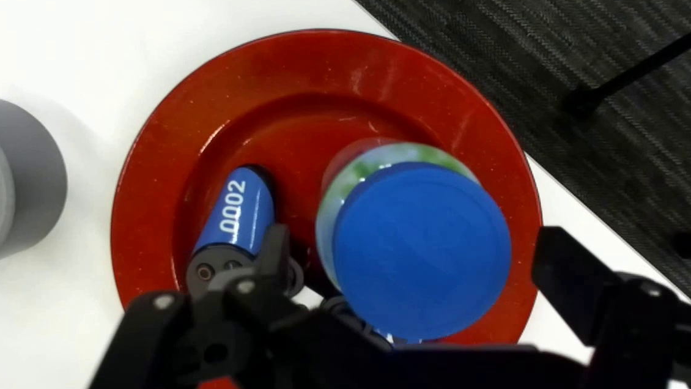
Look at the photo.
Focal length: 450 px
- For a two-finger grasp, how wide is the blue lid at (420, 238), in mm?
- 58mm
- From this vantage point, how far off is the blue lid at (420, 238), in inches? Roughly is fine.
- 6in
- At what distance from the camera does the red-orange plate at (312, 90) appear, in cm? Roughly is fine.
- 26cm
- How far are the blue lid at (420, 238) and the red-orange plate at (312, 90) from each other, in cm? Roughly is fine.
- 15cm
